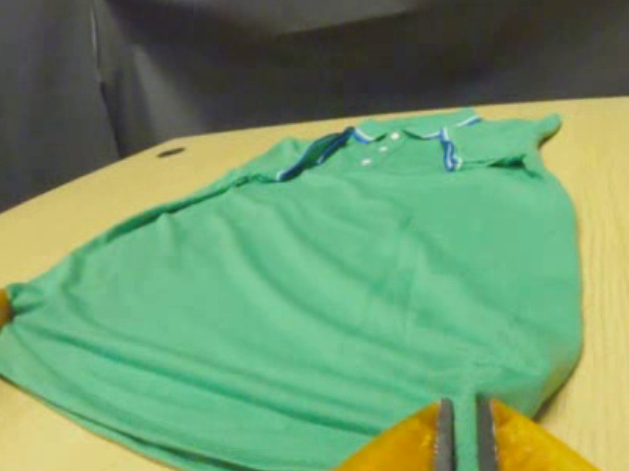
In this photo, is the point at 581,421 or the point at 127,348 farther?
the point at 127,348

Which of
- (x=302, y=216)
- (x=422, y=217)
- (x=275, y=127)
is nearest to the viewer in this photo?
(x=422, y=217)

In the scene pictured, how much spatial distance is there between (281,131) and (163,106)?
0.442 metres

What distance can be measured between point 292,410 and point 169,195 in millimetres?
448

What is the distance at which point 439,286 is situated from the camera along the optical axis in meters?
0.276

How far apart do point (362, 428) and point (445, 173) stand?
308 mm

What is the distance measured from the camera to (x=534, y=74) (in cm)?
67.8

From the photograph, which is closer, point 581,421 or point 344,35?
point 581,421

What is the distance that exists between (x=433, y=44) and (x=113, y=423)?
2.468ft

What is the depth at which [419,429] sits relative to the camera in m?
0.130

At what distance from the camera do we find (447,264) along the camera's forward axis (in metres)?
0.296

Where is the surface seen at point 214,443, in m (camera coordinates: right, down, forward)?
(-0.050, 0.102, 0.200)

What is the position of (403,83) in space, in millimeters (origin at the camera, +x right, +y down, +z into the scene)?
(143, -294, 810)

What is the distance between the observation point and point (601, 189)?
331mm

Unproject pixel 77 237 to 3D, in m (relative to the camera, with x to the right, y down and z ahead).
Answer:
(-0.282, 0.009, 0.536)

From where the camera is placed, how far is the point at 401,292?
0.283 metres

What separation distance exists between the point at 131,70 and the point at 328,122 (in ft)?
1.996

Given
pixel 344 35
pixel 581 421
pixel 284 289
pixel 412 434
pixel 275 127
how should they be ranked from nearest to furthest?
pixel 412 434, pixel 581 421, pixel 284 289, pixel 344 35, pixel 275 127

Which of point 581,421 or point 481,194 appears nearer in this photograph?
point 581,421

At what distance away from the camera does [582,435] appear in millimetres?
148

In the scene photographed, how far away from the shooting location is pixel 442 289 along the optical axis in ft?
0.899

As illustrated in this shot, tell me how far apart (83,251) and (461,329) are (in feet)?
1.273

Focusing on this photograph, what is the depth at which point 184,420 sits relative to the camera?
0.721 ft
